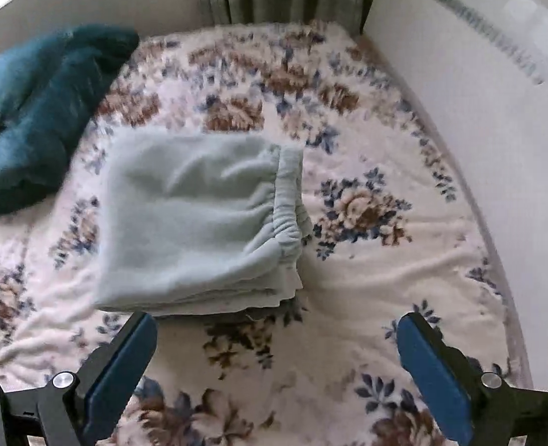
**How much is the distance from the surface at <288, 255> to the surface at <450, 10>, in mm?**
841mm

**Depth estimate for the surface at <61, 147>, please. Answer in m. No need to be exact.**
0.64m

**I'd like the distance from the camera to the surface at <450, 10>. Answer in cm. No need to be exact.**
59cm

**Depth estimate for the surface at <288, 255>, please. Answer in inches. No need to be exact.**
11in

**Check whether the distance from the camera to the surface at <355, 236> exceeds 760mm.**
no

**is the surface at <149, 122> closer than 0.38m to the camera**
no

